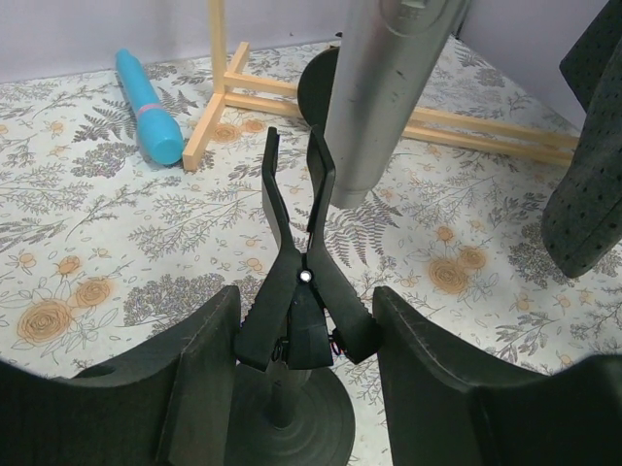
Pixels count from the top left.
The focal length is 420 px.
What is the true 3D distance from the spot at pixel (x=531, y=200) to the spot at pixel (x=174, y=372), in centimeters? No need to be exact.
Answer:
Approx. 53 centimeters.
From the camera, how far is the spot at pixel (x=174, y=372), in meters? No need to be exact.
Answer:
Approx. 0.07 meters.
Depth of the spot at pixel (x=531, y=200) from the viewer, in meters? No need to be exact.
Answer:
Approx. 0.51 meters.
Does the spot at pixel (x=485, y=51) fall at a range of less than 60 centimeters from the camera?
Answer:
No.
